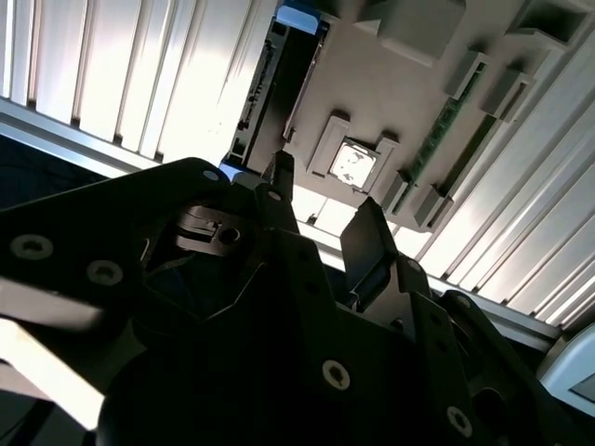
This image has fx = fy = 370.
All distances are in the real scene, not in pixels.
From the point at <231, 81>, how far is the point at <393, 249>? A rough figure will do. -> 241 millimeters
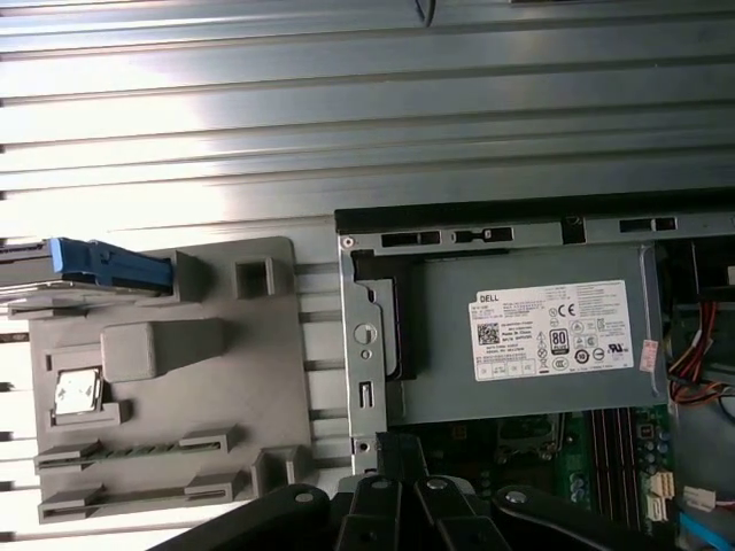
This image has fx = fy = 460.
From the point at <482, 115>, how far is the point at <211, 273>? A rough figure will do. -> 262 millimeters
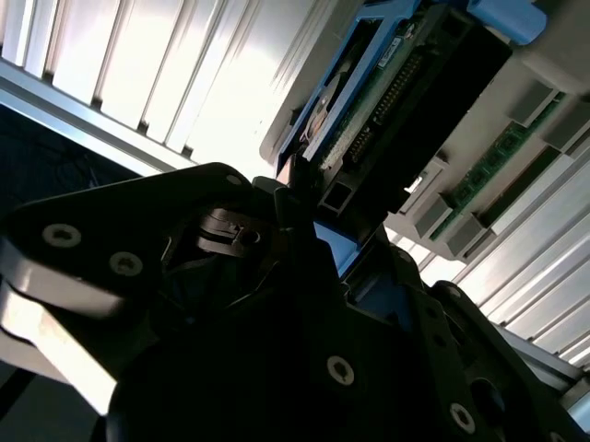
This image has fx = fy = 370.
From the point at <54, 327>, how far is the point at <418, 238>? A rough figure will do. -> 302 millimeters
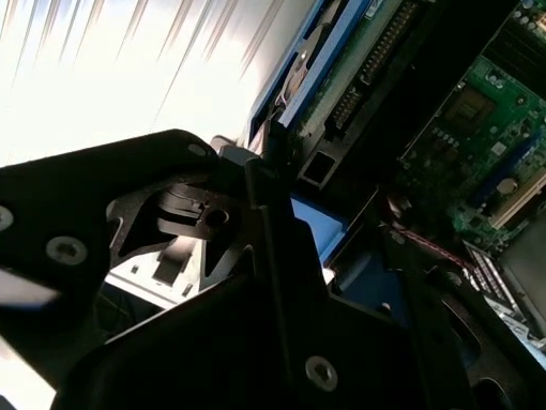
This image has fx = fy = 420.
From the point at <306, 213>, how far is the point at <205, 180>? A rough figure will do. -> 35 millimeters
